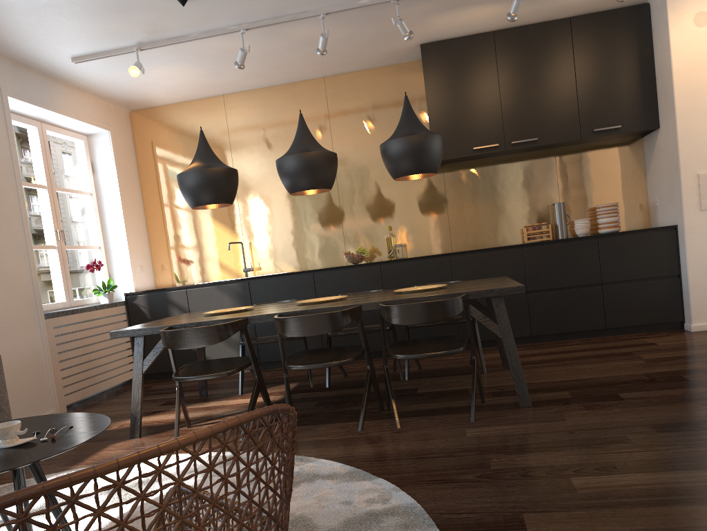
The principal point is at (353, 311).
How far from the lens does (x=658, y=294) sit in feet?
17.1

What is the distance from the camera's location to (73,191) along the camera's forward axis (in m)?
5.78

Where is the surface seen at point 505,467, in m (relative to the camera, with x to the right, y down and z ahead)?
(0.63, 0.65, 2.54)

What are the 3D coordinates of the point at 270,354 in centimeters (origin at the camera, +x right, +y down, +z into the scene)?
(-79, 41, 579)

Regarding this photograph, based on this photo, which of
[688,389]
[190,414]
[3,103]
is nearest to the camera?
[688,389]

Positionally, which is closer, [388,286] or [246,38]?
[246,38]

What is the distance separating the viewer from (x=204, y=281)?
656cm

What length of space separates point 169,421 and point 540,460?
8.49 feet

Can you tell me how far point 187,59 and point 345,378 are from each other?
3.01 metres

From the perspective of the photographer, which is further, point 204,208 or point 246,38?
point 246,38

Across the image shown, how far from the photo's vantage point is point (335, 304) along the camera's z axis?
3689mm

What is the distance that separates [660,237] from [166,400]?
170 inches

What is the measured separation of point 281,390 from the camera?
4.72 m

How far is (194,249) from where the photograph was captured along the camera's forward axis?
257 inches

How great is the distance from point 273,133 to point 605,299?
3.60m

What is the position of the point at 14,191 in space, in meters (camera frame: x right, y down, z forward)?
(-2.57, -0.90, 4.62)

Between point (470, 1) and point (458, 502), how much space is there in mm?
3988

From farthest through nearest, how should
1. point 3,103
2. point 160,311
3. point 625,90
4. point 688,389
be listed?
point 160,311 > point 625,90 > point 3,103 > point 688,389

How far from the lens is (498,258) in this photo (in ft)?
17.6

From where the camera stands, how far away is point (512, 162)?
5.94 metres

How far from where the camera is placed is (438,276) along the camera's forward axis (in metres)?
5.47

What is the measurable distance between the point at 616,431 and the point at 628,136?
3897mm
